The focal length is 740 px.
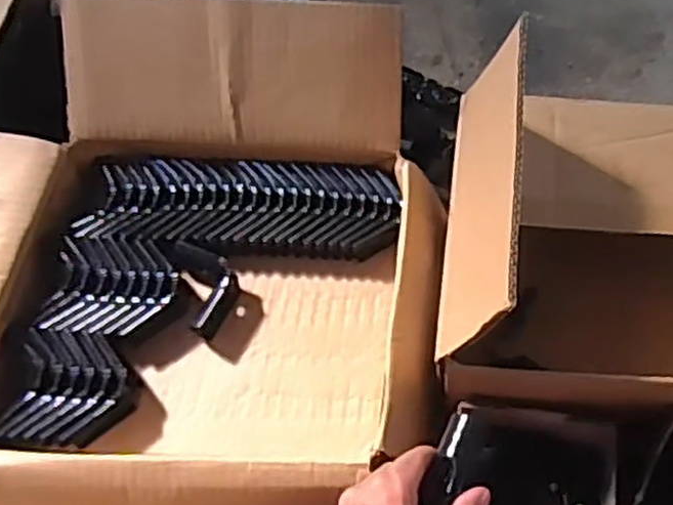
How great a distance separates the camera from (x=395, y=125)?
0.680 meters

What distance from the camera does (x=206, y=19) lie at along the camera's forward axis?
0.686 metres

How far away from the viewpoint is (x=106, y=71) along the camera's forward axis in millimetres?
720

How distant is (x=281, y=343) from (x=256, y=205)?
130mm

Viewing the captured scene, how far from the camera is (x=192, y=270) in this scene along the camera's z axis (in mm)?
707

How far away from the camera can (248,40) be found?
2.242 feet

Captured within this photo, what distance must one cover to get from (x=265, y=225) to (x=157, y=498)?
0.238m

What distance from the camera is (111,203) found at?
732 mm

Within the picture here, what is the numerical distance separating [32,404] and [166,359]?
0.100 m

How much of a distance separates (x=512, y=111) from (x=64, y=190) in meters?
0.427

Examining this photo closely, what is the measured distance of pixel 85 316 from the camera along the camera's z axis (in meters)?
0.689

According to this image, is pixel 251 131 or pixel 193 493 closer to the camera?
pixel 193 493

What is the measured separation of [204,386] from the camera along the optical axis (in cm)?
67.8

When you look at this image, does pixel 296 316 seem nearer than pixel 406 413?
No

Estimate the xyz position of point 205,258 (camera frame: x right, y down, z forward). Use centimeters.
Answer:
(-11.1, 0.2, 71.0)

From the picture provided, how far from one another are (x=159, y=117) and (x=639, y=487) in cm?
53.0

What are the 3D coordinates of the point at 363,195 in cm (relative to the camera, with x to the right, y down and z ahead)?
(2.9, -5.6, 70.3)

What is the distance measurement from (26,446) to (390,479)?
0.341 metres

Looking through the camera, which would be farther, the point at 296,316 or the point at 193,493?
the point at 296,316

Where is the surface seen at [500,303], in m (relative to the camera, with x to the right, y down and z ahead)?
(0.110, 0.034, 0.485)

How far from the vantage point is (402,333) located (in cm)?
62.5
